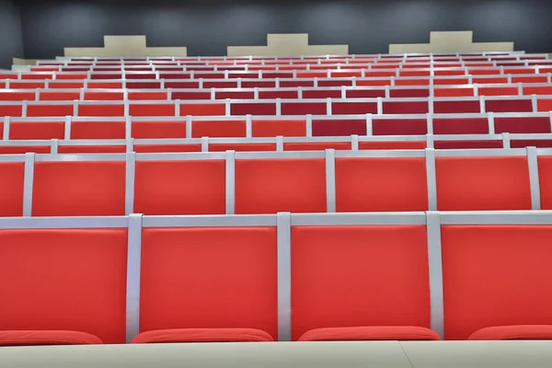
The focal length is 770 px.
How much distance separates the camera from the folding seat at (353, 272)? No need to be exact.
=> Around 9 ft.
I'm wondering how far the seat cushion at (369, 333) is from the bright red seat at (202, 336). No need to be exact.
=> Around 2 ft.
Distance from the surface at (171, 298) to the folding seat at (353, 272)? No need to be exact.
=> Around 2 ft.
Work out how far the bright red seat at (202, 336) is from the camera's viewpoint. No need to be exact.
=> Around 8 ft.
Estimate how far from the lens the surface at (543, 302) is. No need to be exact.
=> Around 9 ft.
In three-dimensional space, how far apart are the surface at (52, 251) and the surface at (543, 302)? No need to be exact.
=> Around 6 ft.
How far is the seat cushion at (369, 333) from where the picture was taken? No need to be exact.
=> Around 8 ft.
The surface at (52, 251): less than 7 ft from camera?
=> No.
